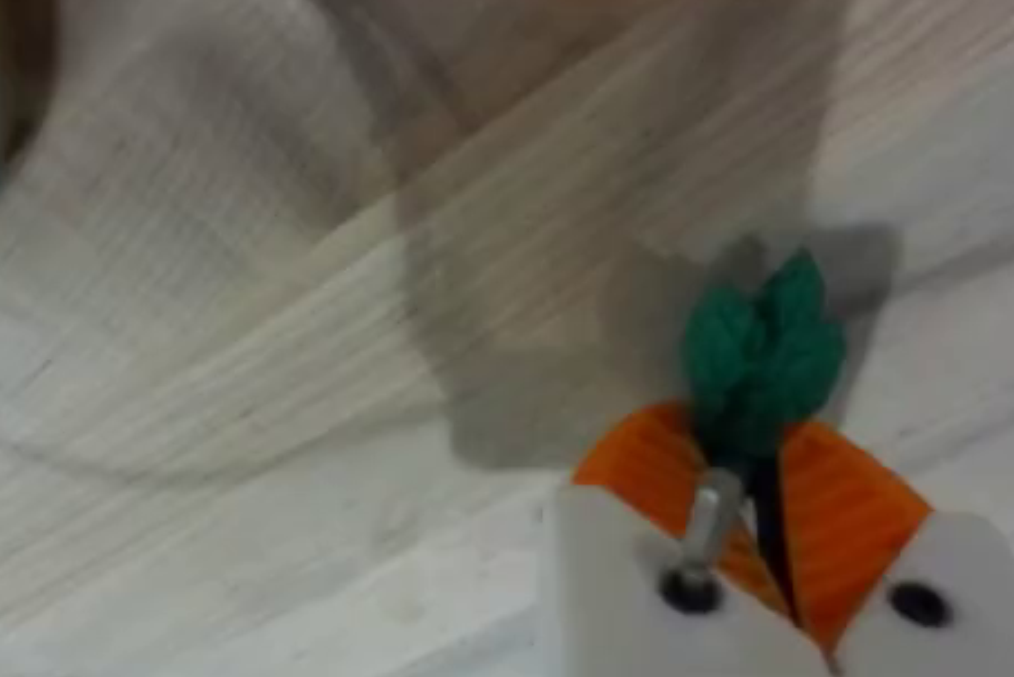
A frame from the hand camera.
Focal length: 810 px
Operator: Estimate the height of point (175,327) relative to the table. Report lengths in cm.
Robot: 0.0
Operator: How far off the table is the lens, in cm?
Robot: 16.3
